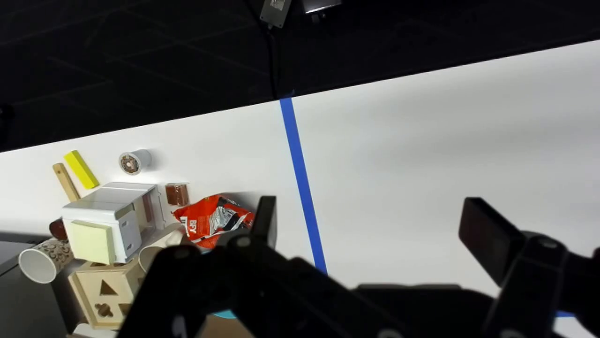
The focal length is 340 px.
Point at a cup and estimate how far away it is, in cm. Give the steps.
Pixel: (44, 258)
Edges: (39, 244), (54, 278)
Size in pixels = sqrt((54 - 39)**2 + (278 - 244)**2) = 37 px
Actual size ~ 7.9 cm
Distance = focal length * actual size / size in pixels = 340 * 7.9 / 37 = 72.6 cm
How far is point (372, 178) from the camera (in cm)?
65.5
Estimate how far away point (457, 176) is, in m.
0.621
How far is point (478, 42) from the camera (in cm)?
127.7
